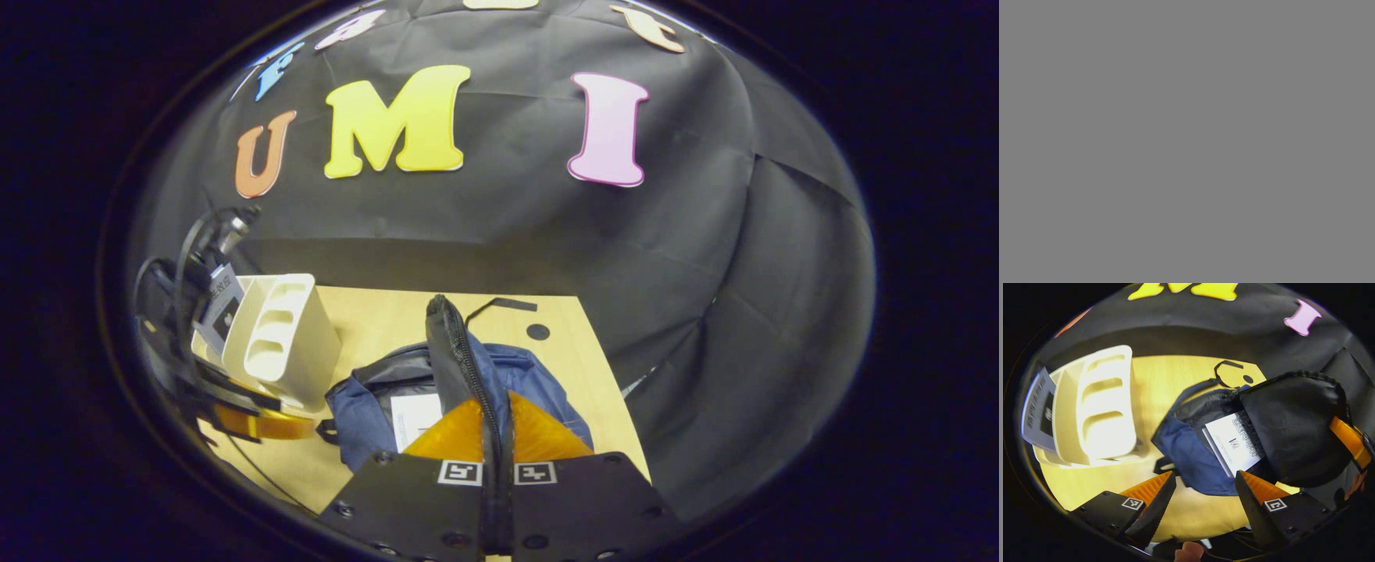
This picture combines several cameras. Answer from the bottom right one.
> Find the depth of the table at (1161, 376).
Approx. 38.9 centimeters.
> Need to know how much deeper the spot at pixel (1210, 345) is than the spot at pixel (1202, 331).
Approx. 6.5 centimeters.
> Any idea how far the table at (1161, 376) is from the spot at pixel (1200, 479)?
Approx. 37.9 centimeters.
> Does the camera see the spot at pixel (1196, 471) at a greater distance than the spot at pixel (1151, 367)?
No.
> How far off is the spot at pixel (1224, 332) from whoever took this picture?
Approx. 32.1 centimeters.
> Depth to the spot at pixel (1200, 479), please.
Approx. 27.9 centimeters.
> Need depth of the spot at pixel (1225, 460) from the camera.
Approx. 28.3 centimeters.
